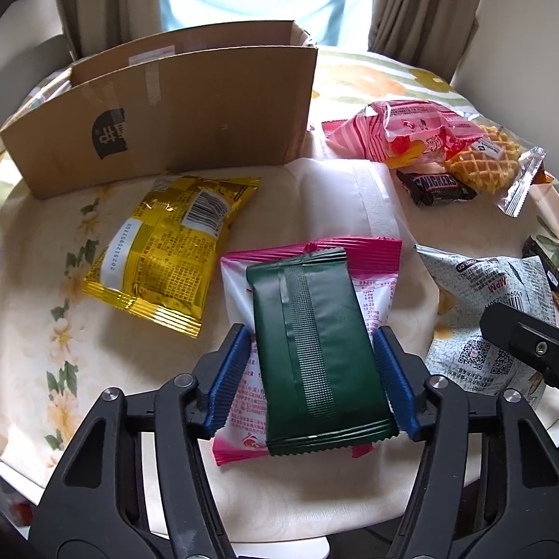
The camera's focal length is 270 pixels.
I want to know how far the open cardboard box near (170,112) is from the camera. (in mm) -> 152 mm
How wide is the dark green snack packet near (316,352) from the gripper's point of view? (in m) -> 0.048 m
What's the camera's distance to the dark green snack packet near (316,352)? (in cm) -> 10.6 cm
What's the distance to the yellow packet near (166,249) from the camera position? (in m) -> 0.133 m
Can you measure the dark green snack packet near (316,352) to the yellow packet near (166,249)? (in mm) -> 98 mm
